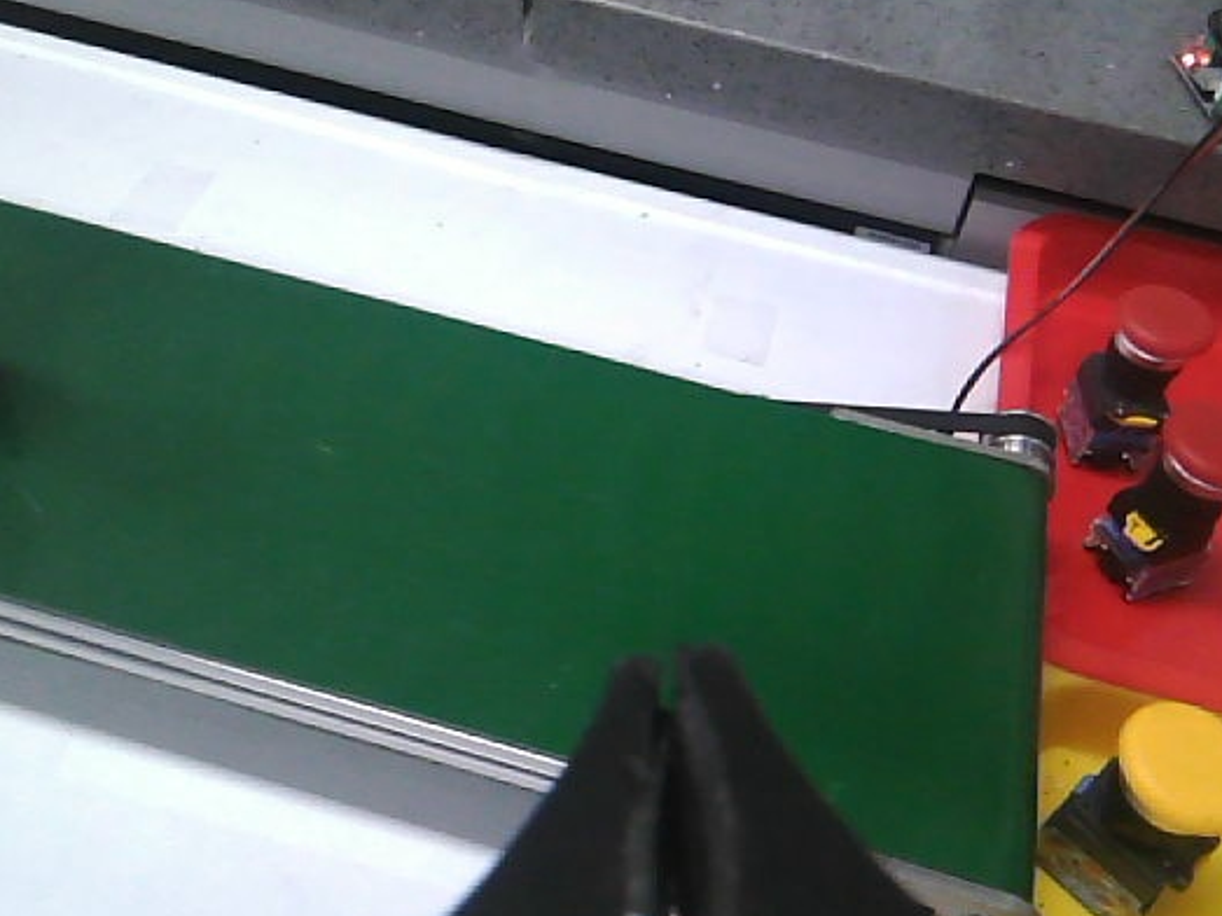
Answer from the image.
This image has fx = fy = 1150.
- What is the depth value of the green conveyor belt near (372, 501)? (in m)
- around 0.351 m
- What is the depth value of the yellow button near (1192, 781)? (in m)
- around 0.309 m
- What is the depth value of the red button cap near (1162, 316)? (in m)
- around 0.433 m
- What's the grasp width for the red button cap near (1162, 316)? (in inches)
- around 1.3 in
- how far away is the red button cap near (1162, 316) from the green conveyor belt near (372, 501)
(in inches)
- around 11.6 in
